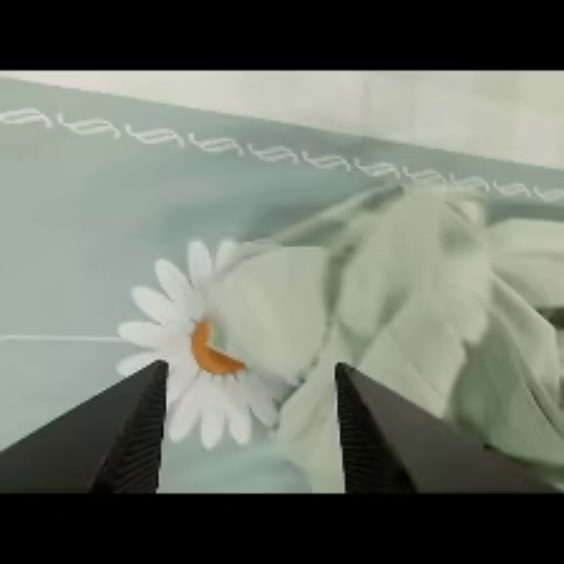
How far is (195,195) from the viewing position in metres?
0.340

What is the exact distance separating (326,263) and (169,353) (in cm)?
10.7

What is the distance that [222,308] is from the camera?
0.345m

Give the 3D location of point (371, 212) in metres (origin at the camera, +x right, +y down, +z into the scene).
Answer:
(0.068, -0.049, 0.377)

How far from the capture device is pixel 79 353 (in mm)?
320

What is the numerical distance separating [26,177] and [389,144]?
0.215m

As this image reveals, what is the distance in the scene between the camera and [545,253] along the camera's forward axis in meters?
0.424

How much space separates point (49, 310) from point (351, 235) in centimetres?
18.1

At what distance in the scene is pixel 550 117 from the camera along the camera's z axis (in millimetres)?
422

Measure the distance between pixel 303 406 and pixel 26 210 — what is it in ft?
0.624

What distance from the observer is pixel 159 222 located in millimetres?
334

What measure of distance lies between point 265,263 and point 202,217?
1.76 inches

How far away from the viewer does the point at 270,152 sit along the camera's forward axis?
354 mm

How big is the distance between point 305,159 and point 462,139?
0.373ft

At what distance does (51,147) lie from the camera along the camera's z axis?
314mm

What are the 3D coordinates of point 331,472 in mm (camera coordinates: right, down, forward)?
(42, 111, 371)

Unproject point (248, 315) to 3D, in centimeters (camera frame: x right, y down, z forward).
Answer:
(-0.8, 1.4, 34.9)

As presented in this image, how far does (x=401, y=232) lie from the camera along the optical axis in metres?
0.383
